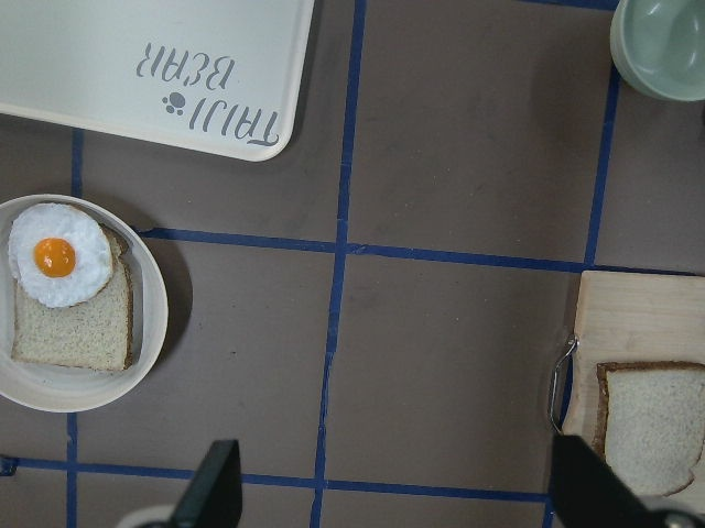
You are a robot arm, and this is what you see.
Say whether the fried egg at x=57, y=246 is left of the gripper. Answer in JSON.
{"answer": true}
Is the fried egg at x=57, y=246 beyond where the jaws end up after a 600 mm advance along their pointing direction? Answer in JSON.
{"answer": false}
